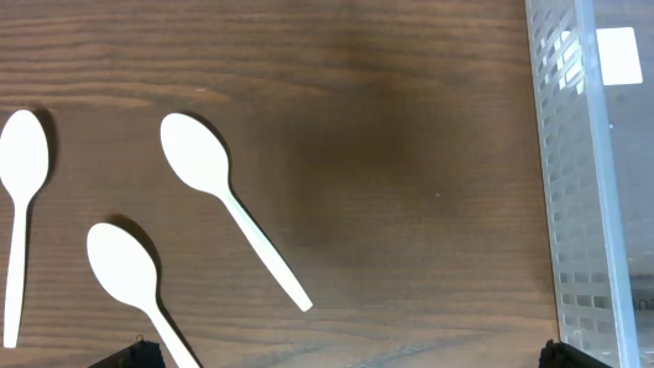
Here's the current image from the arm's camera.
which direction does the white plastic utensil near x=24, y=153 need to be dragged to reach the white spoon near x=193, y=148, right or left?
right
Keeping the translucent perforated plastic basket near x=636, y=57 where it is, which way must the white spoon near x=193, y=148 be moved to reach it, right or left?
right
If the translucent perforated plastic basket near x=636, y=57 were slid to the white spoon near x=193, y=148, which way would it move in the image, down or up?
down
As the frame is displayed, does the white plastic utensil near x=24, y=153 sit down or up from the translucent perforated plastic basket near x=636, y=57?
down
